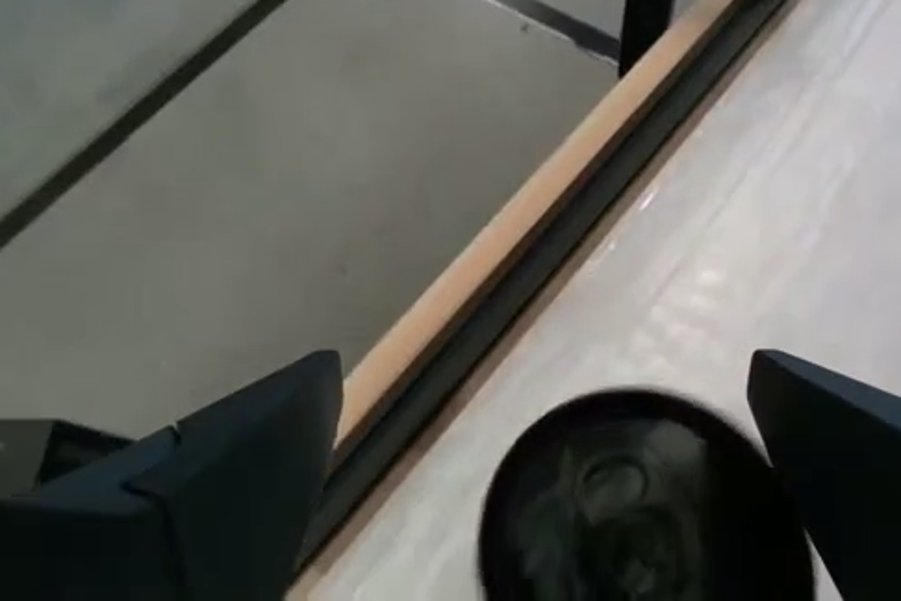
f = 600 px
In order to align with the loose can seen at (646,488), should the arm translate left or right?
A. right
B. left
A. right
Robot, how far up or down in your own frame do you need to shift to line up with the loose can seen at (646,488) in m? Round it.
Down 0.01 meters.
